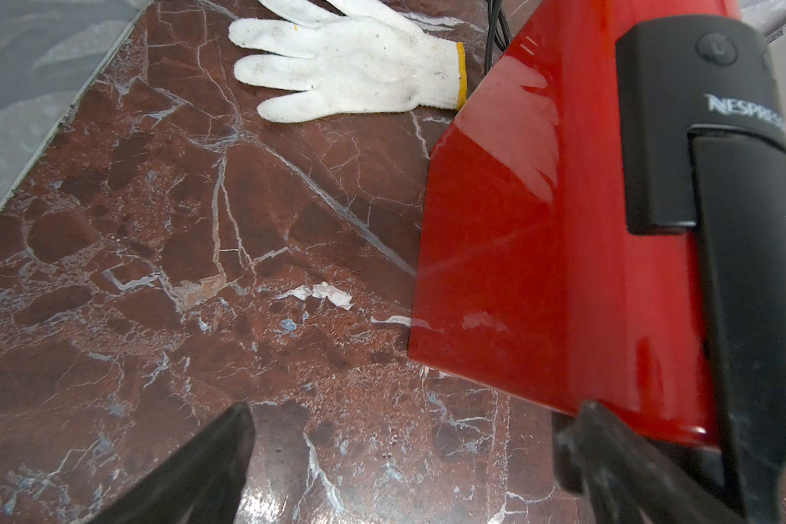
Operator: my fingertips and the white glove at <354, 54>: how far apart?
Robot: 0.293 metres
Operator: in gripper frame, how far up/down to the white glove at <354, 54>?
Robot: up by 0.094 metres
